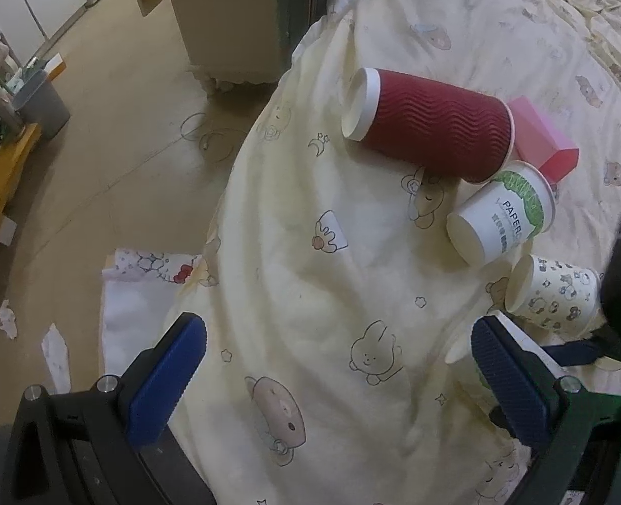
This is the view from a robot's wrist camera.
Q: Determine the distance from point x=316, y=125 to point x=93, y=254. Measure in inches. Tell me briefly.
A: That's roughly 34.2 inches.
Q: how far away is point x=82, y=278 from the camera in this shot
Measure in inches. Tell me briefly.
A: Approximately 29.9 inches.
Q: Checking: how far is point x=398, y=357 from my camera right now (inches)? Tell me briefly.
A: Depth: 7.9 inches.
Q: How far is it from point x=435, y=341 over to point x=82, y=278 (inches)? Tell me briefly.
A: Close to 37.4 inches.
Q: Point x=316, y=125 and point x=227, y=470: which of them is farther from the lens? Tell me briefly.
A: Point x=316, y=125 is the farther one.
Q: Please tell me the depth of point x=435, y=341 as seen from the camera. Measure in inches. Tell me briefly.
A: The depth is 8.8 inches.
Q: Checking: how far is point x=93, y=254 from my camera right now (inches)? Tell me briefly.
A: Roughly 30.8 inches.
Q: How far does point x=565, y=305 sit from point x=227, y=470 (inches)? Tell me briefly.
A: The distance is about 10.7 inches.
